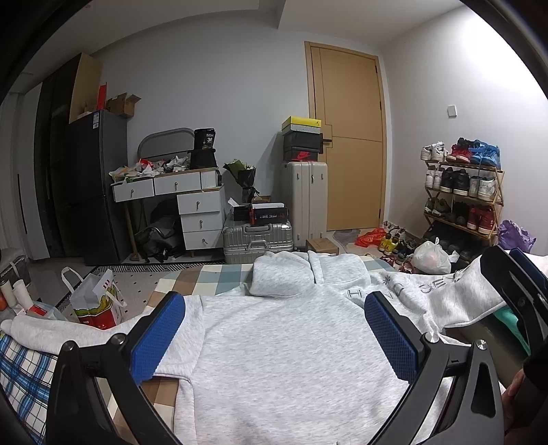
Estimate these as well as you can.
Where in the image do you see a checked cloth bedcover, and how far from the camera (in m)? <202, 279>, 0.47 metres
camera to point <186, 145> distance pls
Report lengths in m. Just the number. 1.61
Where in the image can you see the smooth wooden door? <349, 137>
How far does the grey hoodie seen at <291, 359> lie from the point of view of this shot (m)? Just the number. 0.25
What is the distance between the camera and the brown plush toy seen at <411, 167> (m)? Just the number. No brown plush toy in view
